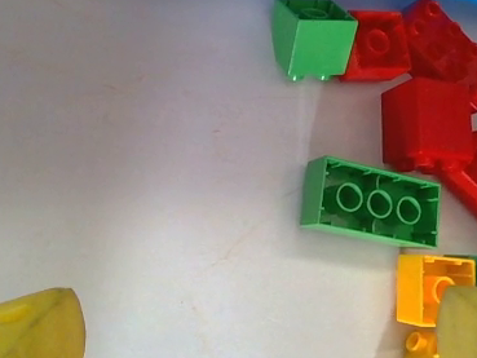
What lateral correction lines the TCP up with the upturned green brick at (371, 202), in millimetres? right by 55
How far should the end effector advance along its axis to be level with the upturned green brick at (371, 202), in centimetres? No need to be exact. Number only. 13
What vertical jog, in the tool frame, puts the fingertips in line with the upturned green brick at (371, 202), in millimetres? down by 67
